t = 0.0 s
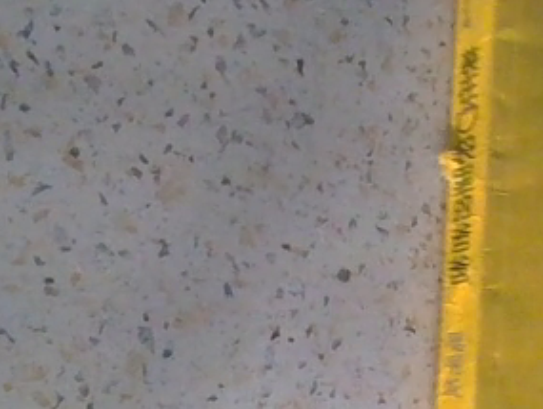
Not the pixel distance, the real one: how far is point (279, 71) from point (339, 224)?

3.7 cm

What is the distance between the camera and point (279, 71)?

16.8 cm

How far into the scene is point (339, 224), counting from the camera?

17.4 cm

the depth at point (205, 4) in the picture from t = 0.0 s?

16.0 cm

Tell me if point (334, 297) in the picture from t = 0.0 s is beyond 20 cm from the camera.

no

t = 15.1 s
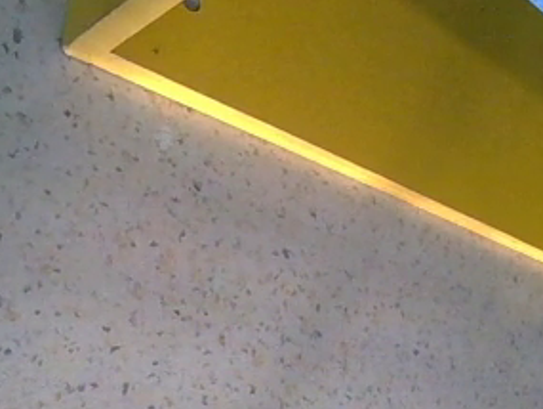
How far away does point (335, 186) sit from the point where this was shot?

34.9 cm

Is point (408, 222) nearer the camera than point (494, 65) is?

yes

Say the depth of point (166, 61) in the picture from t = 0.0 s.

15.4 cm

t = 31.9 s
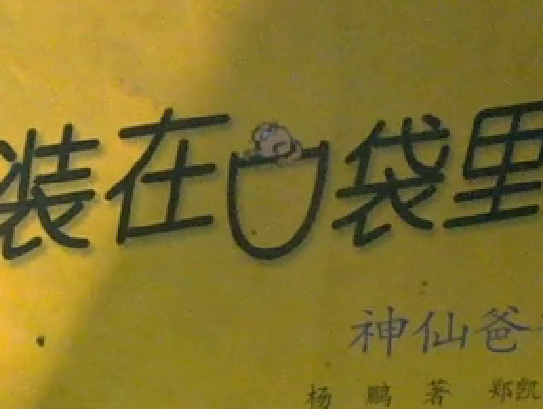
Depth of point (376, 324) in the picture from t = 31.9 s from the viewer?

9.6 cm

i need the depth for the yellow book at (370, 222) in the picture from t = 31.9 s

9.5 cm

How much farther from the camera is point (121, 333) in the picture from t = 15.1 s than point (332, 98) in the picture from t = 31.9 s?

16.5 cm

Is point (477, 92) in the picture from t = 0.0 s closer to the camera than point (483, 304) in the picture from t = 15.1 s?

yes

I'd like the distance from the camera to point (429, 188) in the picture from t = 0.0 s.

18.9 cm

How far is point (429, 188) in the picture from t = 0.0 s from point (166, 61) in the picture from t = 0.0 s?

7.4 cm

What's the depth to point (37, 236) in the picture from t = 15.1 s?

24.4 cm

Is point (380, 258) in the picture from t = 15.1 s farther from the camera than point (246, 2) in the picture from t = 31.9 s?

yes

